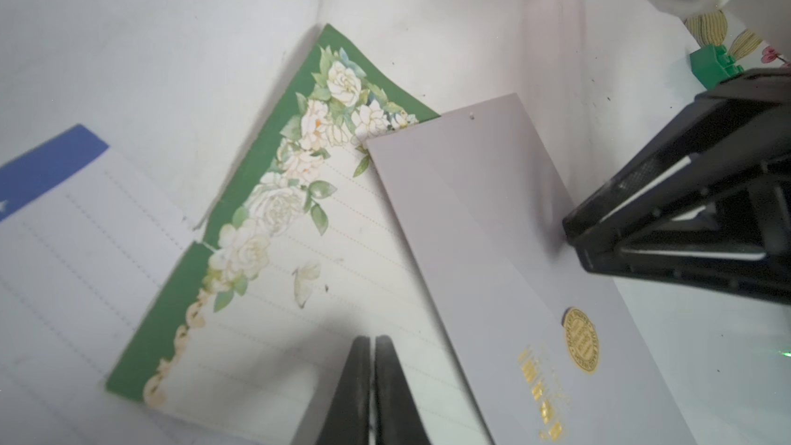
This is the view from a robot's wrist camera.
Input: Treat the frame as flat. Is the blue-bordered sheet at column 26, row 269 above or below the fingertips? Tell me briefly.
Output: The blue-bordered sheet at column 26, row 269 appears above the fingertips in the frame.
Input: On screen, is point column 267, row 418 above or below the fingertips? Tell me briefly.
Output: Point column 267, row 418 appears below the fingertips in the picture.
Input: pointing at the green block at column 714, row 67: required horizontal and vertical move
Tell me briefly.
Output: 13.8 inches right and 1.5 inches up should do it.
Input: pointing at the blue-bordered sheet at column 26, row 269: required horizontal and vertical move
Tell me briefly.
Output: 3.1 inches left and 1.5 inches up should do it.
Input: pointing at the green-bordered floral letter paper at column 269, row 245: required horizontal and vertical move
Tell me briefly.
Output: 1.3 inches left and 1.1 inches up should do it.
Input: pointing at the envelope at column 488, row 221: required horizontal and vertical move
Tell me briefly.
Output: 2.0 inches right and 0.4 inches up should do it.
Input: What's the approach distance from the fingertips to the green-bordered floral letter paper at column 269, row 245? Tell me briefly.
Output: 0.6 inches from the fingertips.
